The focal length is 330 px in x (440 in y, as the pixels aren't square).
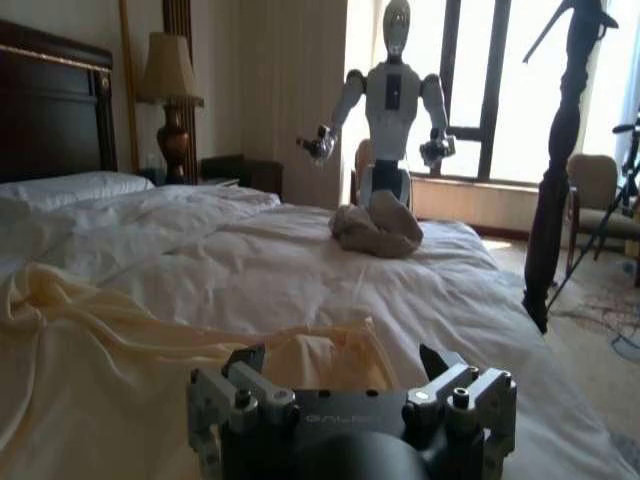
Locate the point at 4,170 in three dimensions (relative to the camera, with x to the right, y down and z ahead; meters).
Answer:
(-1.464, -0.261, 1.482)

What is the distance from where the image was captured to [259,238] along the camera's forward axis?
1235 mm

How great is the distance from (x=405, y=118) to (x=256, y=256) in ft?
3.610

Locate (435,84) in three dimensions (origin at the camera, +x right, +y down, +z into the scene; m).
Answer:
(0.610, -0.661, 1.761)

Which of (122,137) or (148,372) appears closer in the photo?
(148,372)

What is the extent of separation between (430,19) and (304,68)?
185.4 cm

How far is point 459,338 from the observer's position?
25.93 inches

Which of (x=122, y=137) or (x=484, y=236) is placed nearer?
(x=122, y=137)

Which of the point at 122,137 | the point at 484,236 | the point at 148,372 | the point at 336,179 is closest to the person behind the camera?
the point at 148,372

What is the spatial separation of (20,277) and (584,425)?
95.1 cm

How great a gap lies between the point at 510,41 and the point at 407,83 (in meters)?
3.186

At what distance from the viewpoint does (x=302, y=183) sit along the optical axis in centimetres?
359.1

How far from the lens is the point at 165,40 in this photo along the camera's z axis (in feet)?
6.866

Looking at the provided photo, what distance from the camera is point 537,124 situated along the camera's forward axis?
401.0 cm

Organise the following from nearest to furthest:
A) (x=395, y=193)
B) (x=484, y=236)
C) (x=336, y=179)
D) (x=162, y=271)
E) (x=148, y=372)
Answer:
(x=148, y=372)
(x=162, y=271)
(x=395, y=193)
(x=336, y=179)
(x=484, y=236)

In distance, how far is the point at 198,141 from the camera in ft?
9.623

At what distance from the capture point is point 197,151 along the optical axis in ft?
9.608

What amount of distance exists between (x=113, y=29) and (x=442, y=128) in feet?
6.662

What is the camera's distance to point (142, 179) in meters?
1.757

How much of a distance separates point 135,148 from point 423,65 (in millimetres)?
3452

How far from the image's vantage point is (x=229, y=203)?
4.880 feet

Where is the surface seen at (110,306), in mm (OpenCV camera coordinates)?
(-431, 91, 653)

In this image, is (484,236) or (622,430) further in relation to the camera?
(484,236)
